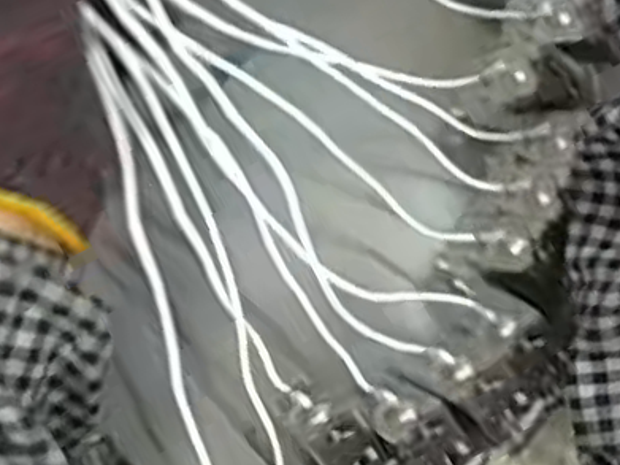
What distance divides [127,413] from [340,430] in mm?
93

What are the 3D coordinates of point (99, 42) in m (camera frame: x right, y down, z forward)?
(-0.072, -0.065, 0.348)

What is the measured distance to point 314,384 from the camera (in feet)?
1.305

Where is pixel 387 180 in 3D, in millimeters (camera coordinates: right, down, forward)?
(34, -22, 423)

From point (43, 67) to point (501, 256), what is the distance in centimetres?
17.8

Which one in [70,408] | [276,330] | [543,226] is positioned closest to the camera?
[70,408]

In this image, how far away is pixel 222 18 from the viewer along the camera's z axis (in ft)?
1.231

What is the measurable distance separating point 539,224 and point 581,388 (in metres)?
0.065

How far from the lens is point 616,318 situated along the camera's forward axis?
12.75 inches

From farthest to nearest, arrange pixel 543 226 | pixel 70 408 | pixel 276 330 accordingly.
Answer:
pixel 276 330 > pixel 543 226 > pixel 70 408

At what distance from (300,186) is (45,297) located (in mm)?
154

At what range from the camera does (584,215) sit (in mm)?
356

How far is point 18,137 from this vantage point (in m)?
0.293

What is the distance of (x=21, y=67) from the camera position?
0.294 metres

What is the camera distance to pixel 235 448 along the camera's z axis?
1.262 ft

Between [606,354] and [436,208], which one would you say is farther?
[436,208]

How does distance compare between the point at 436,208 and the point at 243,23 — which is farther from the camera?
the point at 436,208

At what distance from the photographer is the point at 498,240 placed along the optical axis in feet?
1.228

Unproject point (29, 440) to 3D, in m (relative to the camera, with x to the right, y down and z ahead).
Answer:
(-0.079, 0.059, 0.284)

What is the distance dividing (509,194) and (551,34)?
74 mm

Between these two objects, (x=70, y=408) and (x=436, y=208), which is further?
(x=436, y=208)

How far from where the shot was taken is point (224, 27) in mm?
376

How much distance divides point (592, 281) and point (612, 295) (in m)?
0.017
